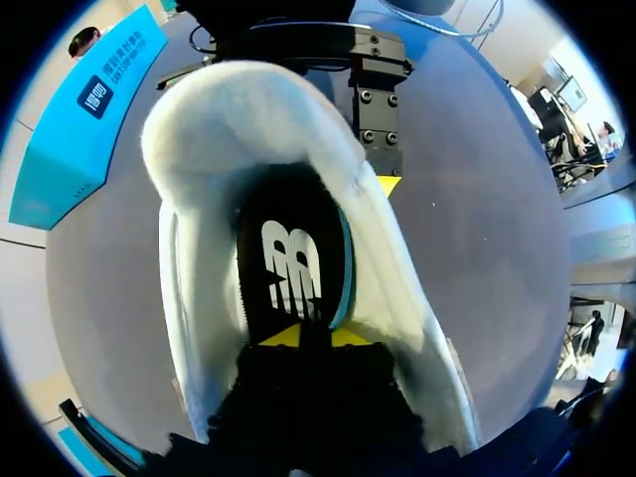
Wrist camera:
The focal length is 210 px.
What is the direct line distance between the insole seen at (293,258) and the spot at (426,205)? 4.3 in or so.
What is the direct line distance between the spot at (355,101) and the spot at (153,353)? 9.6 in or so.
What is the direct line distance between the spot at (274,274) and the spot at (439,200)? 5.4 in or so.
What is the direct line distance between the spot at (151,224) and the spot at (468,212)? 10.9 in or so.
